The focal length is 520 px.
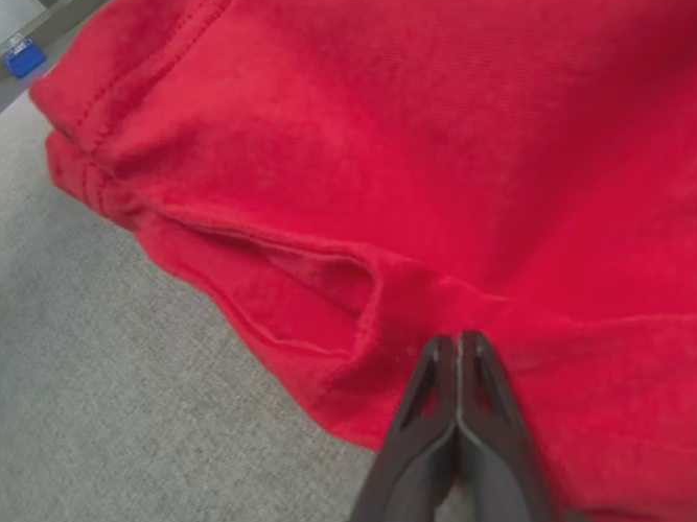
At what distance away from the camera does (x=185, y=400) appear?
6.36 inches

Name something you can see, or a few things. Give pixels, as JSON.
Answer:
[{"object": "red garment", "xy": [460, 94]}]

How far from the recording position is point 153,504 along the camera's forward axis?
145 mm

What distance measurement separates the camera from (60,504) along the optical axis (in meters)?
0.163

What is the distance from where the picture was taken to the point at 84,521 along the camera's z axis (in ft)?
0.504

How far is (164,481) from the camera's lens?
0.148 metres

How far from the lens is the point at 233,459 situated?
13.9 cm

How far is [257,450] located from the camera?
13.6 centimetres
